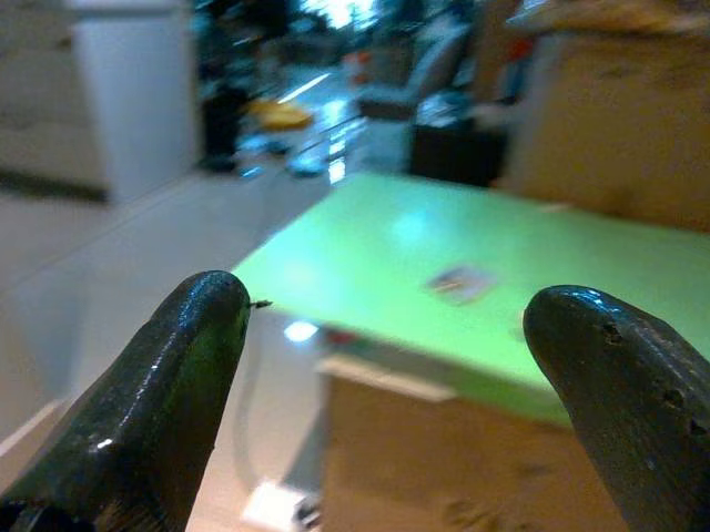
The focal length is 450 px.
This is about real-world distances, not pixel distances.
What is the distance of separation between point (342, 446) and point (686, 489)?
0.516 metres

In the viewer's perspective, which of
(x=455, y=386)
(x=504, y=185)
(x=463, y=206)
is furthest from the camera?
(x=504, y=185)

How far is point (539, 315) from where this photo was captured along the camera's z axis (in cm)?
9.7

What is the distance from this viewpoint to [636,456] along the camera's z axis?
0.228 ft

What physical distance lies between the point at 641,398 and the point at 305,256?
1.515 ft

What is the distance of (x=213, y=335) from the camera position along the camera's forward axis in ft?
0.262

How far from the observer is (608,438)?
7.6cm

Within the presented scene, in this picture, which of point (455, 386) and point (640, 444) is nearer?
point (640, 444)

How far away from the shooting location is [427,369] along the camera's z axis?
1.267 ft

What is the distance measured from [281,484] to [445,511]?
1.299ft

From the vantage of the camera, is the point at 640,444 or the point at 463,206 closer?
the point at 640,444

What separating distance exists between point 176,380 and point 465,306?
0.407 m

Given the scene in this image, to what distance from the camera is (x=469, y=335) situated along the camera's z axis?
1.345ft

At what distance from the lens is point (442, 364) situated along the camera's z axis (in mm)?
378

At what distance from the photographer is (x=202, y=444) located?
7.6cm

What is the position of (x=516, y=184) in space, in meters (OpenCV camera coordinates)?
(0.290, -0.143, 0.810)

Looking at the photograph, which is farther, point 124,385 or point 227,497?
point 227,497

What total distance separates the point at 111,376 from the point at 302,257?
1.483ft

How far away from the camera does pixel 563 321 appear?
0.290 feet

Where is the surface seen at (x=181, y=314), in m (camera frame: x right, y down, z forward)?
(-0.030, 0.009, 0.076)

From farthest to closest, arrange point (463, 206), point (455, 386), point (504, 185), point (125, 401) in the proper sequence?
point (504, 185) > point (463, 206) > point (455, 386) > point (125, 401)

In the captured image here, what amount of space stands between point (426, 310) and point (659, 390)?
374 millimetres

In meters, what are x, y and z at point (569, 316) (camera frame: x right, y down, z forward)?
(0.041, 0.010, 0.086)
